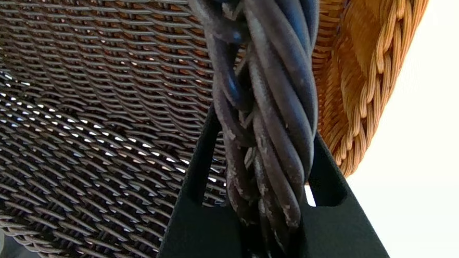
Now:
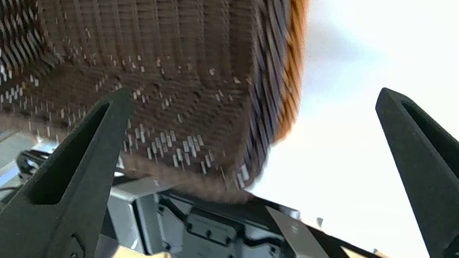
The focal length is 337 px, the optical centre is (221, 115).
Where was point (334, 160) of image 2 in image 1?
[363, 186]
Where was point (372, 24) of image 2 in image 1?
[442, 45]
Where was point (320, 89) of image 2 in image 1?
hidden
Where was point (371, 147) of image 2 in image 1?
[409, 178]
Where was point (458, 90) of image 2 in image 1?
out of view
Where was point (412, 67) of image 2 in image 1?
out of view
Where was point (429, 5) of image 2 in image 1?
out of view
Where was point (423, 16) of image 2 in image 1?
out of view
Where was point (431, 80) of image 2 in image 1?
out of view
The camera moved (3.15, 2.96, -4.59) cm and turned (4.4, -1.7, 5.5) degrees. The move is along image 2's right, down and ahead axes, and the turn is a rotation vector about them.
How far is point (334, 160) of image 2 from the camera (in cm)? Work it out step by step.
Match in image 1: (363, 186)
Lens distortion: small
With the camera's turn undone = (363, 186) rotated by (-4.4, 1.7, -5.5) degrees = (385, 200)
Shift in x = 385 - 334 = 51 px
Pixels from centre = 385 - 221 = 164 px
Depth = (focal length * move right - pixels from centre * move ahead) / shift = (337 * 3.15 - 164 * (-4.59)) / 51 = (1061.55 - (-752.76)) / 51 = 1814.31 / 51 = 35.6 cm
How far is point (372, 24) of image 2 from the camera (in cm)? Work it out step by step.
Match in image 1: (442, 45)
Lens distortion: small
With the camera's turn undone = (442, 45) rotated by (-4.4, 1.7, -5.5) degrees = (446, 49)
Shift in x = 446 - 372 = 74 px
Pixels from centre = 446 - 221 = 225 px
Depth = (focal length * move right - pixels from centre * move ahead) / shift = (337 * 3.15 - 225 * (-4.59)) / 74 = (1061.55 - (-1032.75)) / 74 = 2094.3 / 74 = 28.3 cm
